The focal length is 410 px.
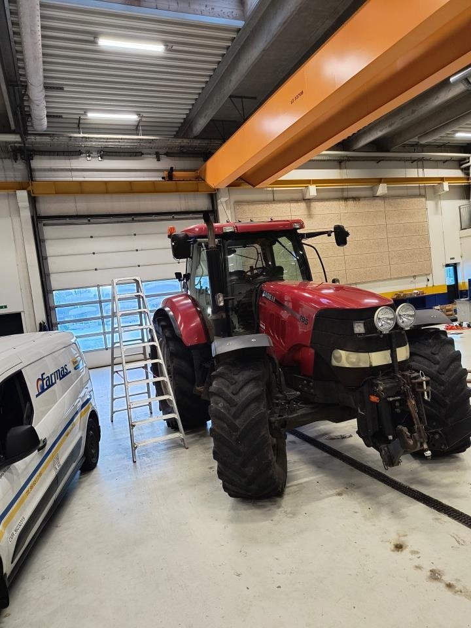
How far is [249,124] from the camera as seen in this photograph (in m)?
6.80

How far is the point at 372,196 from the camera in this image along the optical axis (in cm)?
1210

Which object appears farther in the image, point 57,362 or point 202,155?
point 202,155

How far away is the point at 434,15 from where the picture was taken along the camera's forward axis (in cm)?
363

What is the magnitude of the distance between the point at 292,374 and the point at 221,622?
1.65m

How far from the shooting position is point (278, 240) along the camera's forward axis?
3877mm

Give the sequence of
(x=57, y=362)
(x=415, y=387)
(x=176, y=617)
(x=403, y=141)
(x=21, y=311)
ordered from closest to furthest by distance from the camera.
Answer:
(x=176, y=617)
(x=415, y=387)
(x=57, y=362)
(x=21, y=311)
(x=403, y=141)

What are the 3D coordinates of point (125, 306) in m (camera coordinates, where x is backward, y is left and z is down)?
(-9.87, 2.65, -0.18)

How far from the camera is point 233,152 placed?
296 inches

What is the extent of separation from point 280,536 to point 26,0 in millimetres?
5056

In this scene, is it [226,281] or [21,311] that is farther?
[21,311]

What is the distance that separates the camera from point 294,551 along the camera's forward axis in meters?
2.25

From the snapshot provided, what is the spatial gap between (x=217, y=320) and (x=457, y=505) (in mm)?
2057

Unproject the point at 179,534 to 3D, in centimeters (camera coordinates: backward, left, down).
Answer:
(-256, 35, 138)

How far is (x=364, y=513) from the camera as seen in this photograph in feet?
8.29

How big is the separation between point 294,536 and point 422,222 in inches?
490

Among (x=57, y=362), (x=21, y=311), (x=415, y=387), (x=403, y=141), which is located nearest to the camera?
(x=415, y=387)

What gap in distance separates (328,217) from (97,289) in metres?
6.51

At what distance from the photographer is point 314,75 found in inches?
204

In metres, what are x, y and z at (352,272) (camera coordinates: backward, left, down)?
(-11.70, -3.35, -1.19)

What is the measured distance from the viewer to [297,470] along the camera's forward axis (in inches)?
126

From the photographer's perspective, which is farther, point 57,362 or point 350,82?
point 350,82

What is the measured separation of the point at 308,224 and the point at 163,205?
3.98 m
